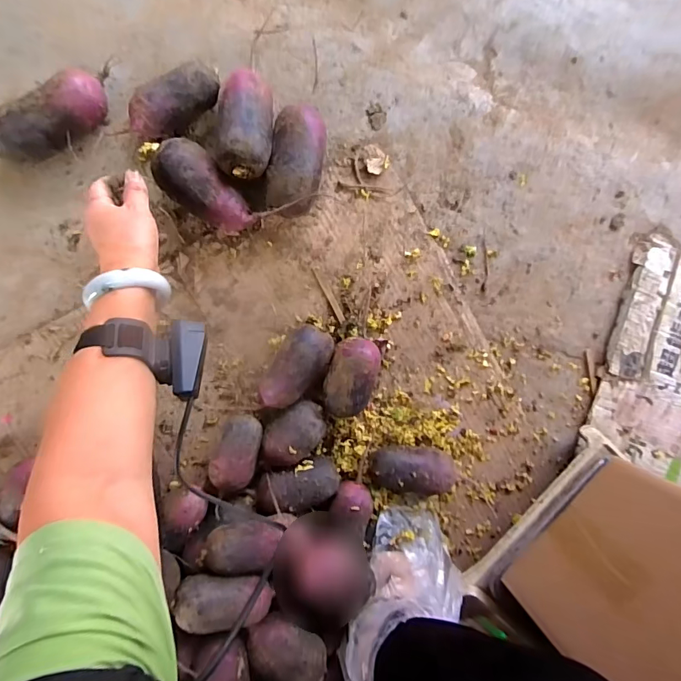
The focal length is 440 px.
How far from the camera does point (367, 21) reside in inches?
21.73

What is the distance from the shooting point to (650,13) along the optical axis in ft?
1.920

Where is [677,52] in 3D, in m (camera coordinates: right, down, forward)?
(0.466, -0.398, 0.607)

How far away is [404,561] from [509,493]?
0.597 ft

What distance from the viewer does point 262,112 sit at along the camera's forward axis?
48.0 cm

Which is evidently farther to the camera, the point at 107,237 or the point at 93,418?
the point at 107,237

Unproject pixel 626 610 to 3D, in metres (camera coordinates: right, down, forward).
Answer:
(0.266, 0.251, 0.408)

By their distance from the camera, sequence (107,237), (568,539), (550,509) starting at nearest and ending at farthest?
(107,237)
(568,539)
(550,509)

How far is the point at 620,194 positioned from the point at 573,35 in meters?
0.221

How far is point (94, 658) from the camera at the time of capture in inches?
7.77

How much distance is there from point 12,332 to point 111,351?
279mm

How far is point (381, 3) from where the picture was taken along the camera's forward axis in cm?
55.0

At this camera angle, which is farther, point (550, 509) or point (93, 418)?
point (550, 509)

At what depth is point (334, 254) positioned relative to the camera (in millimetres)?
559

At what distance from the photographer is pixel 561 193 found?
1.979 feet

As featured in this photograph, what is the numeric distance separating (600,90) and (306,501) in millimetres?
673

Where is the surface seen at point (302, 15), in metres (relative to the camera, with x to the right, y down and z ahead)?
(-0.047, -0.401, 0.542)

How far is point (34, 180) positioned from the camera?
515mm

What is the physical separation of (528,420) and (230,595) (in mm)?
438

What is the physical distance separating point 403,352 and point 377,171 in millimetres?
235

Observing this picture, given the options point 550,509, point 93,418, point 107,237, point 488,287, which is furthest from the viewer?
point 488,287

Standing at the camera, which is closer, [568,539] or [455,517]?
[568,539]

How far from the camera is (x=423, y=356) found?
589 millimetres
